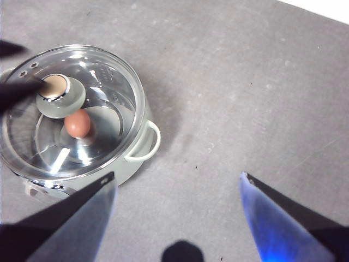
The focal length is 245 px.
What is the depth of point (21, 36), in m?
0.618
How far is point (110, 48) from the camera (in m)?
0.604
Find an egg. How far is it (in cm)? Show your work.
Location: (78, 123)
Edges: (67, 131), (89, 118)
Apparent size = √((89 - 67)² + (131 - 118)²) = 26 px
Real size ≈ 4.3 cm
Depth = focal length · real size / apparent size = 245 · 4.3 / 26 = 40.5 cm
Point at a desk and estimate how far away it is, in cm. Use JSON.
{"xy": [245, 82], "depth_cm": 56.5}
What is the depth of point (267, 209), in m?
0.095
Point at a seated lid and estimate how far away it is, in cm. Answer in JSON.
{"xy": [109, 109], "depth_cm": 50.9}
